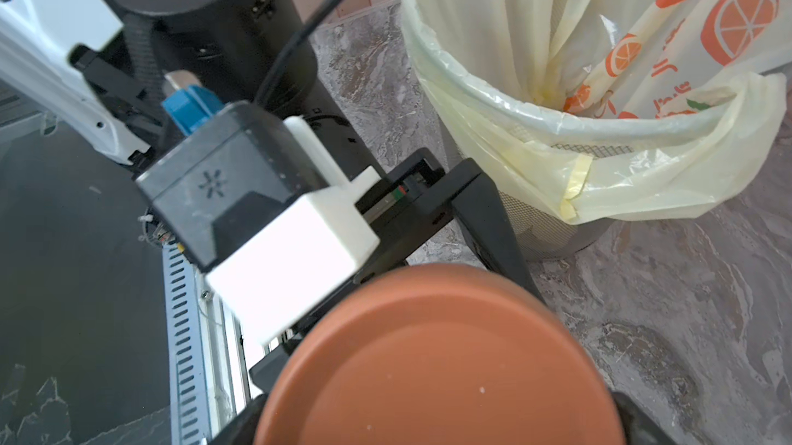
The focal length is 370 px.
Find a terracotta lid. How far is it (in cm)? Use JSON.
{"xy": [440, 423], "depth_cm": 7.5}
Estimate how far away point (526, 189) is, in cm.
22.9
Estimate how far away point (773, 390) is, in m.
0.375
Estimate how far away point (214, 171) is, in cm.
8.1
